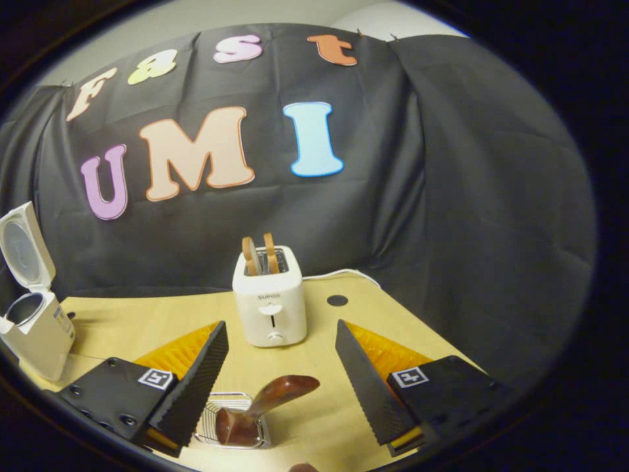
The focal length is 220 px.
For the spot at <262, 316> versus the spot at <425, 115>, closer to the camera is the spot at <262, 316>.
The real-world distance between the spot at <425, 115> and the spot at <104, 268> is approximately 137 centimeters.
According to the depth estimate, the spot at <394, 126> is 61 centimeters from the camera.
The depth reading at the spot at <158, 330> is 33 centimeters.
